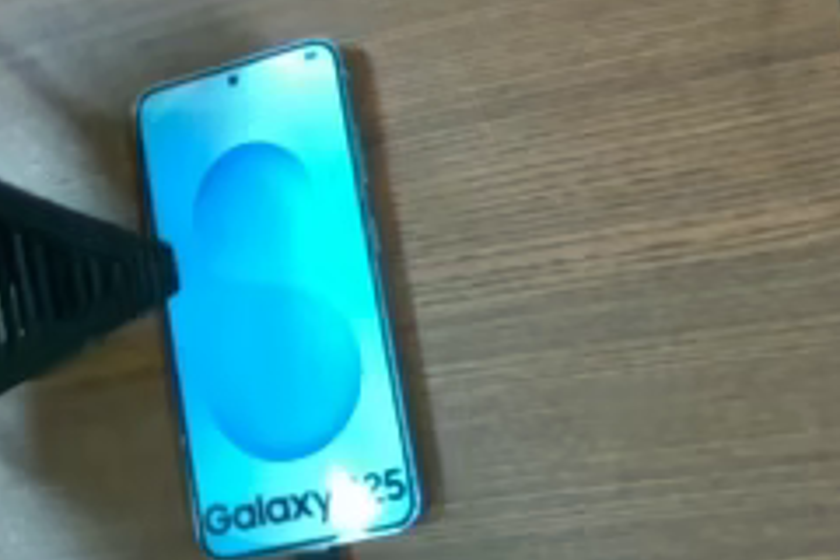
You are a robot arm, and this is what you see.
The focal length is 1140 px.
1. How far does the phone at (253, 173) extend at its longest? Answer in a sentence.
It's about 14.4 centimetres long.
